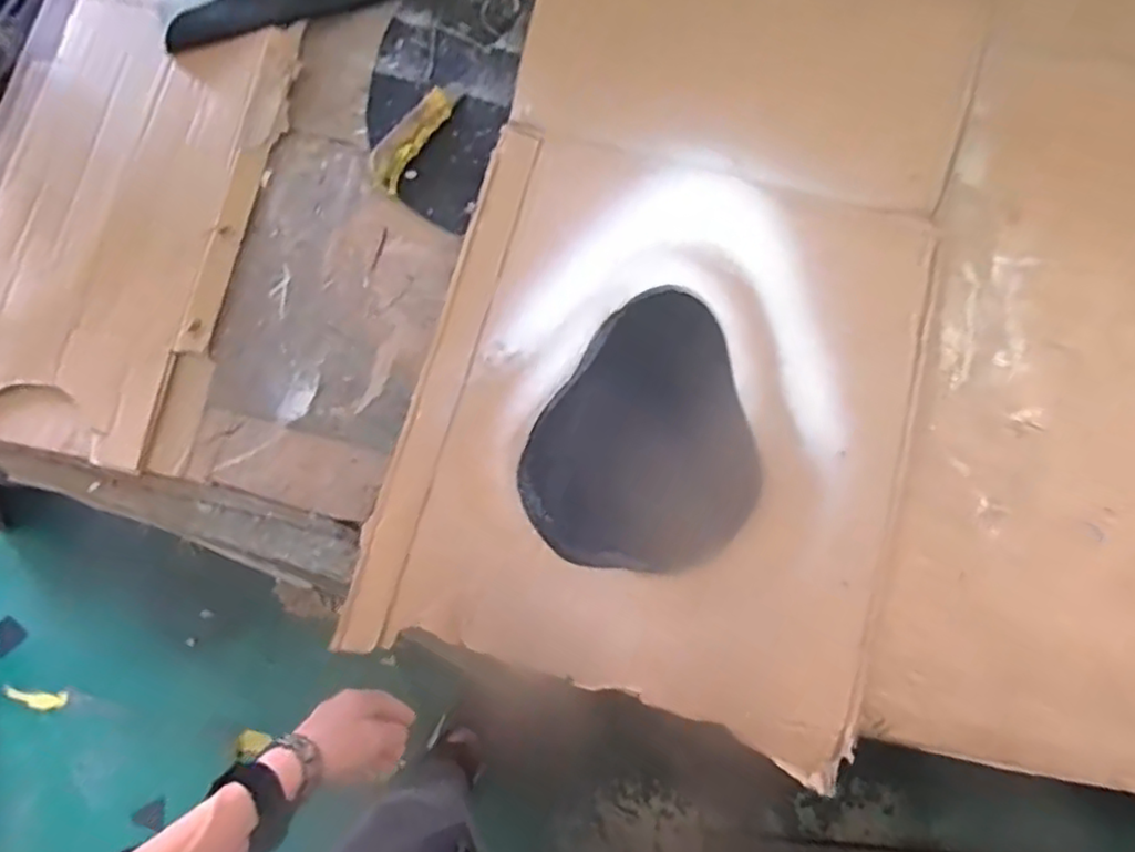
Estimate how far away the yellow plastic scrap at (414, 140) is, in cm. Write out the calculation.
Endpoints: (442, 87), (375, 184)
True span ~ 12.3 cm
Span in pixels = sqrt((442 - 375)**2 + (184 - 87)**2) = 118 px
Focal length ~ 720 px
Depth = focal length * true span / span in pixels = 720 * 12.3 / 118 = 75.1 cm
